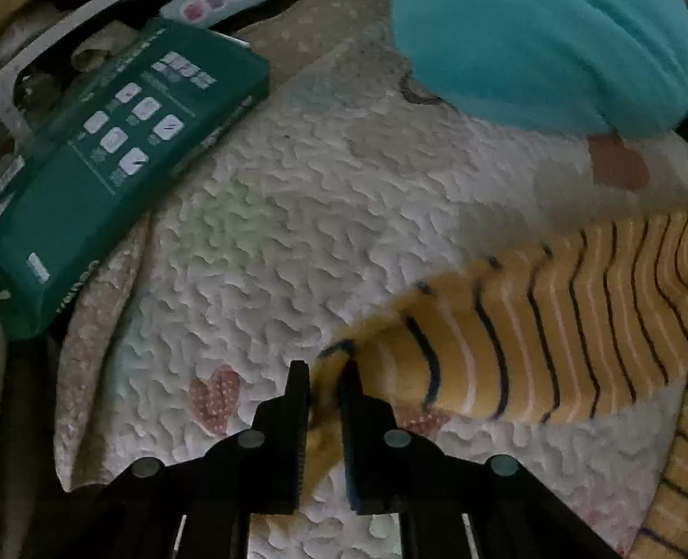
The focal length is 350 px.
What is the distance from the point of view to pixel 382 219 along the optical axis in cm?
26.6

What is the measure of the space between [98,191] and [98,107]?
92mm

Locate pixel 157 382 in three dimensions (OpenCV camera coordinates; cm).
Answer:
(-13.8, 7.7, 22.4)

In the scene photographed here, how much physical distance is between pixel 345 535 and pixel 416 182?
26.8 centimetres

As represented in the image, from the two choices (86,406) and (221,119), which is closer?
(86,406)

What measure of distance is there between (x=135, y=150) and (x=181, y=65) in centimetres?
9.8

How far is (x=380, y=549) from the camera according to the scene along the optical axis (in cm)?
16.5

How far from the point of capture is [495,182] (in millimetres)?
274

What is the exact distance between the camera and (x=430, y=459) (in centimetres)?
7.0

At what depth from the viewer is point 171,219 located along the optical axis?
0.925 feet

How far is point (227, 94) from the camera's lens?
0.874ft

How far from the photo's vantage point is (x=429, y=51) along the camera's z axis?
262mm

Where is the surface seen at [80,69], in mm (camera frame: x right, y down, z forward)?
(-442, -363, 380)

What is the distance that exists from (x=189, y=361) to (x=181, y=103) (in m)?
0.219

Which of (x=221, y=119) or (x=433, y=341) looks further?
(x=221, y=119)

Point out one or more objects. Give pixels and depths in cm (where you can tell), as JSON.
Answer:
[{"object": "striped yellow garment", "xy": [578, 318]}, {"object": "teal cushion", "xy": [540, 20], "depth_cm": 20.6}, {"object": "green box", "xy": [118, 166], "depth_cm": 23.6}]

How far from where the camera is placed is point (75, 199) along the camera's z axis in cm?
22.6

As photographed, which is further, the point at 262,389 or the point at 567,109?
the point at 567,109
